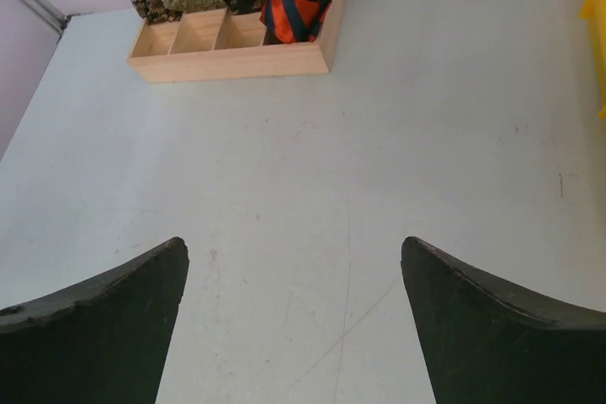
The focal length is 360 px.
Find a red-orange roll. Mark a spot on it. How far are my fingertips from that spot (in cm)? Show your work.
Where the fingertips would meet: pixel (292, 246), depth ≈ 14.9 cm
Red-orange roll: pixel (296, 16), depth ≈ 42.0 cm
Forward = object depth - fingertip depth = 42.0 - 14.9 = 27.1 cm
Right of the fingertips ≈ 0.3 cm
Down from the fingertips ≈ -23.5 cm
Total distance = sqrt(forward^2 + right^2 + down^2) = sqrt(27.1^2 + 0.3^2 + (-23.5)^2) = 35.9 cm
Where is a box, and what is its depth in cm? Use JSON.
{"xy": [228, 60], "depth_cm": 49.8}
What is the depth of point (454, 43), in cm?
43.8
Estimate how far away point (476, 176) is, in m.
0.373
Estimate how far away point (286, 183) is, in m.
0.444
